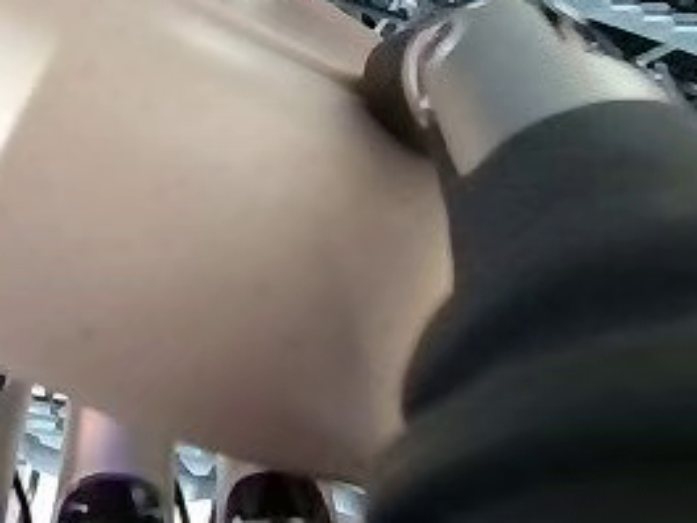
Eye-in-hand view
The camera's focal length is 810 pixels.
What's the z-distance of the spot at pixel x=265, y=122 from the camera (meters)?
0.093 m
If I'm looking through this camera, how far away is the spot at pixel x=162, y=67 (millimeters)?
88 mm
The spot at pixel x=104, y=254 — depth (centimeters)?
9.1 cm
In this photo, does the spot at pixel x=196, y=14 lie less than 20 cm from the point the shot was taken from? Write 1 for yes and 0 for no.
1
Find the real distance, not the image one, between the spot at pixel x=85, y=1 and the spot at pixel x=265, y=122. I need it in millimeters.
26 mm
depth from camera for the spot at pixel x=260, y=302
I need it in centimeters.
9.7 cm
